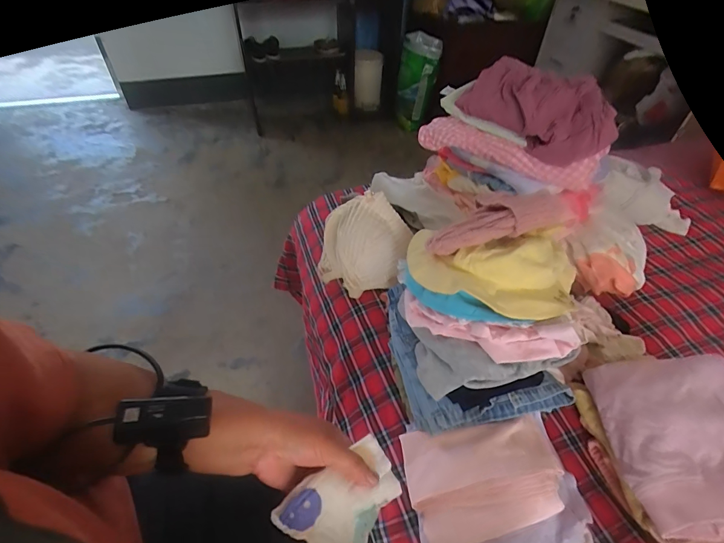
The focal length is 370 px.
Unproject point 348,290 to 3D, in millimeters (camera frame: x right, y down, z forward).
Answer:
(-24, 33, 639)

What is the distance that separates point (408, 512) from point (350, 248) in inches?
15.31

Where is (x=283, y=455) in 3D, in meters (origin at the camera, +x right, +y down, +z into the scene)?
(-0.074, 0.174, 0.350)

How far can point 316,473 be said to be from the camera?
0.356 m

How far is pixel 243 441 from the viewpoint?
34.4 centimetres

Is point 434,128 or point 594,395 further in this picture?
point 434,128

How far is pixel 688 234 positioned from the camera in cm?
85.3

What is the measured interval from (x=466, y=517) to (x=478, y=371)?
15.1 cm

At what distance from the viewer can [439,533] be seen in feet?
1.272

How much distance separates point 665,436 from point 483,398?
0.192 metres

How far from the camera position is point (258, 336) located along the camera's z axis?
1161mm

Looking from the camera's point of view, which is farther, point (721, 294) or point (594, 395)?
point (721, 294)

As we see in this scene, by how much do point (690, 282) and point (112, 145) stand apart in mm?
2795

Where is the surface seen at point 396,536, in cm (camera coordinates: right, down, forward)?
(3.8, 29.7, 41.5)

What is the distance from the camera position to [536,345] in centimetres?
41.5

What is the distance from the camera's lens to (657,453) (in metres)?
0.398

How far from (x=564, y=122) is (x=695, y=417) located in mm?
446

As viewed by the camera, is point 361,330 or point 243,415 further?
point 361,330

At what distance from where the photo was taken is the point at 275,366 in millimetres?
1114

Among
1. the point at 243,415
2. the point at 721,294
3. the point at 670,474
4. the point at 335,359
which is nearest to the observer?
the point at 243,415

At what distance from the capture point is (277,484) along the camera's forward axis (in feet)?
1.171

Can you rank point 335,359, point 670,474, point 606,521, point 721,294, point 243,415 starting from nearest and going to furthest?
1. point 243,415
2. point 670,474
3. point 606,521
4. point 335,359
5. point 721,294

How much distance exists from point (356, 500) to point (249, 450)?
0.115 meters
